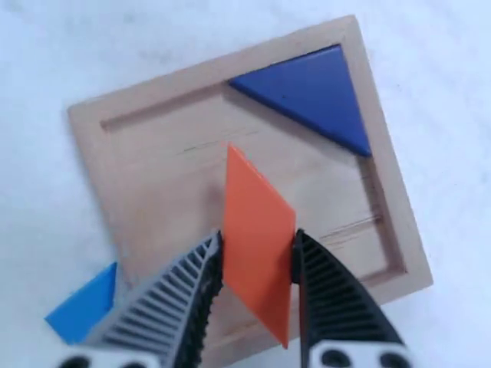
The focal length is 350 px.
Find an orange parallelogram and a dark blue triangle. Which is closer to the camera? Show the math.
Orange parallelogram: at (257, 245), depth ≈ 11.6 cm
Dark blue triangle: at (314, 92), depth ≈ 14.0 cm
Depths: 11.6 < 14.0
Closer: orange parallelogram
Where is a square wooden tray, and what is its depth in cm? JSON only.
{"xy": [215, 68], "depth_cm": 13.8}
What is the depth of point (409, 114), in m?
0.152
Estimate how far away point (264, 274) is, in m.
0.117
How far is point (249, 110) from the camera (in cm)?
14.5
